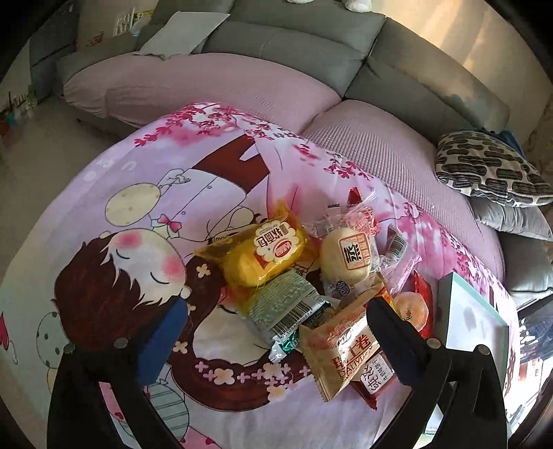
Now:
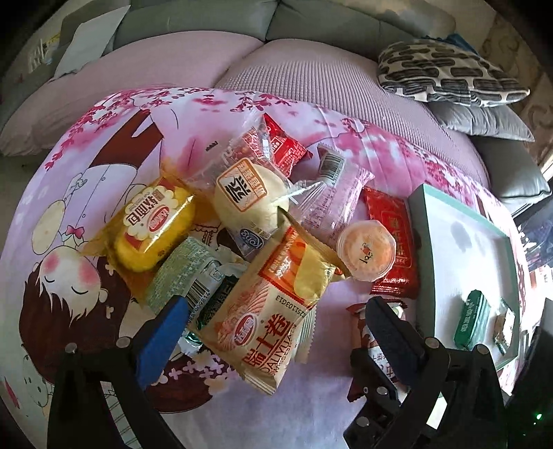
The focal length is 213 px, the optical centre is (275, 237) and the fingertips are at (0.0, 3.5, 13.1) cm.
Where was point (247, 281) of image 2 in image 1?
[355, 308]
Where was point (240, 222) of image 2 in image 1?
[342, 276]
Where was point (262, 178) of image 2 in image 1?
[370, 251]
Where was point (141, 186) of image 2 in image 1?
[248, 211]
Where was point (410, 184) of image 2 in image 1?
[442, 270]
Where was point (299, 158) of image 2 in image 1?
[376, 233]
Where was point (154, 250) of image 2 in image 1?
[271, 272]
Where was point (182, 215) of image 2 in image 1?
[297, 251]
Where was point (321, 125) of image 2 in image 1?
[389, 205]
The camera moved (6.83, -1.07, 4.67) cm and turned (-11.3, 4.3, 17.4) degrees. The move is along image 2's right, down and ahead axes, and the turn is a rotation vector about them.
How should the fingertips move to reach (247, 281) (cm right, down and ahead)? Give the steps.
In image 1: (355, 308)
Lens distortion: too large to triangulate
Depth ≈ 10.9 cm
Right of the camera = (x − centre x) × depth / focal length = (247 − 275) × 10.9 / 213 = -1.4 cm
Down from the camera = (y − centre y) × depth / focal length = (281 − 237) × 10.9 / 213 = 2.3 cm
Offset = (right, down, depth) − fingertips = (-1.4, 2.3, 10.9) − (0.0, 3.5, 13.1) = (-1.4, -1.2, -2.2) cm
If I closed now, would that point be between the fingertips? maybe
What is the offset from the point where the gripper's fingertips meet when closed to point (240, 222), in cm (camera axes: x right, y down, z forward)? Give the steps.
In image 1: (342, 276)
Lens distortion: small
Corrected for the turn = (342, 276) rotated by (11.3, -4.3, -17.4) degrees = (327, 215)
Disparity in x = 327 − 240 = 87 px
Pixels from centre = 327 − 275 = 52 px
Depth = (focal length × move right − pixels from centre × move ahead) / disparity = (213 × 6.83 − 52 × 4.67) / 87 = (1454.79 − 242.84) / 87 = 1211.95 / 87 = 13.9 cm
Right of the camera = (x − centre x) × depth / focal length = (240 − 275) × 13.9 / 213 = -2.3 cm
Down from the camera = (y − centre y) × depth / focal length = (222 − 237) × 13.9 / 213 = -1.0 cm
Offset = (right, down, depth) − fingertips = (-2.3, -1.0, 13.9) − (0.0, 3.5, 13.1) = (-2.3, -4.5, 0.8) cm
If I closed now, would that point be between the fingertips? no
